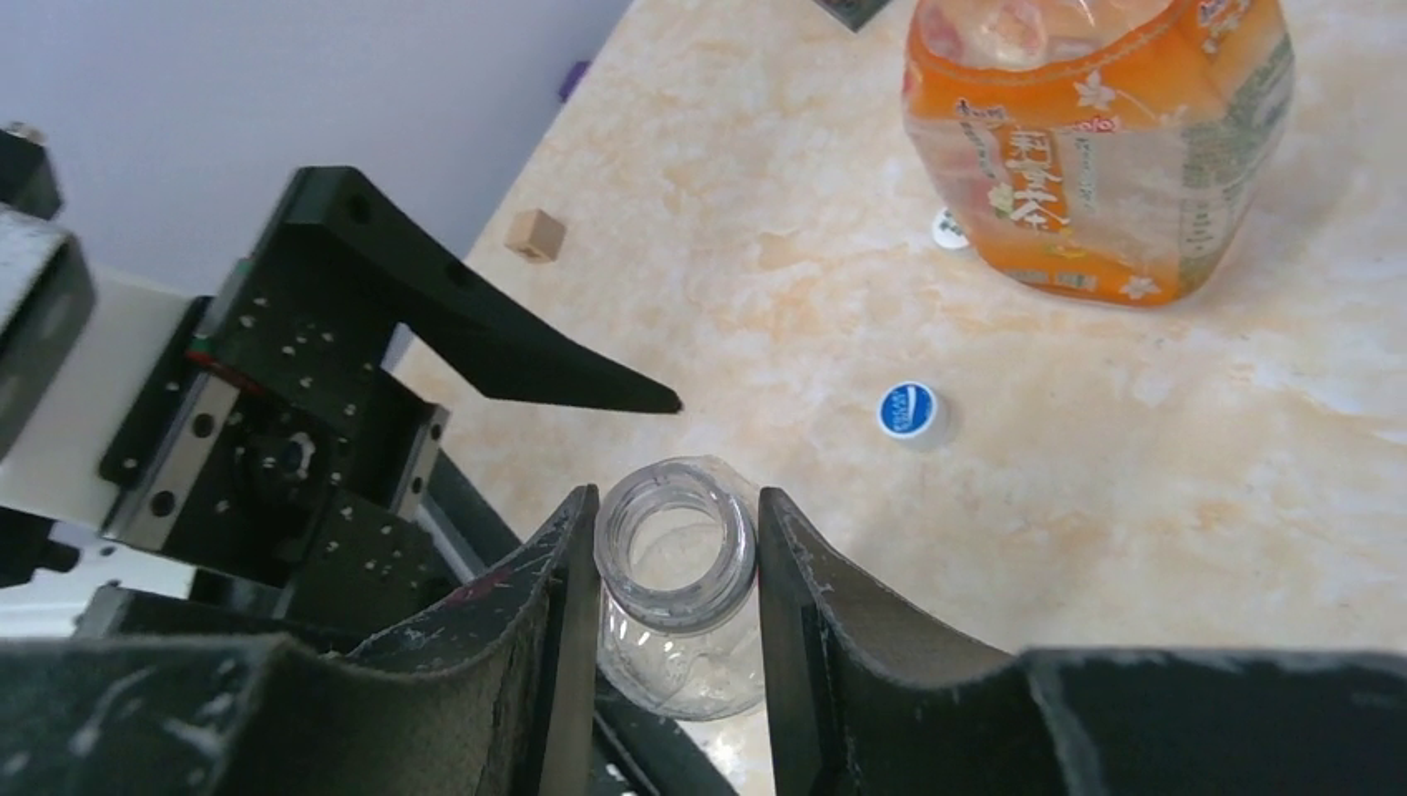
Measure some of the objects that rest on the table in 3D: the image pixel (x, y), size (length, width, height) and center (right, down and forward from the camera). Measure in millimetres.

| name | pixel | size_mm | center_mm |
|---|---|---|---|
| white round cap | [911, 413] | [30, 27, 16] | [99, 10, 335] |

